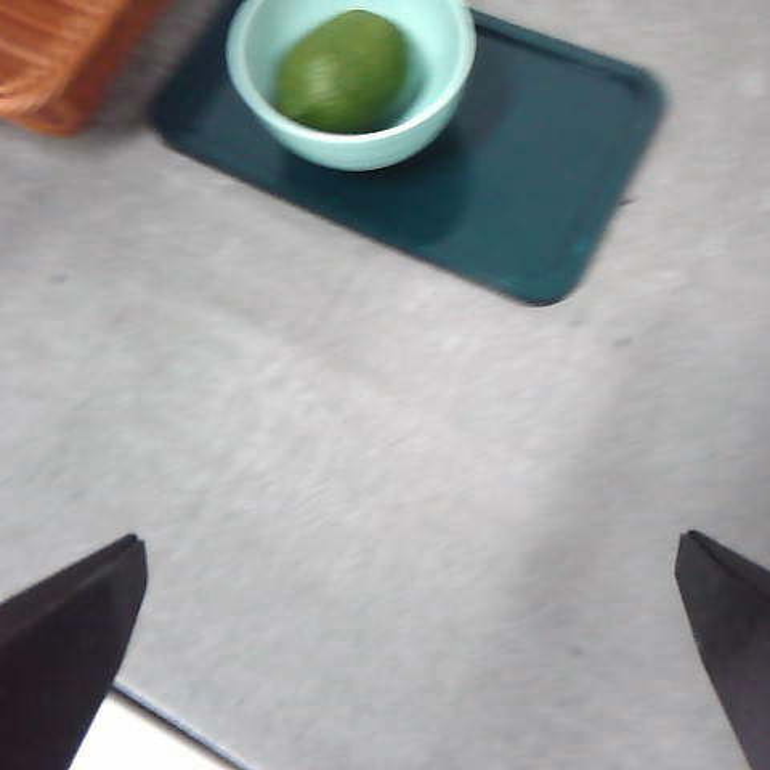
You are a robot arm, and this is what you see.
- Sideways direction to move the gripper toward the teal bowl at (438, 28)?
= right
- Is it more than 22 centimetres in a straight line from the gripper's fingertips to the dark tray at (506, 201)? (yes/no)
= yes
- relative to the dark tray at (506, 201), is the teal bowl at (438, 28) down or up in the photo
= up
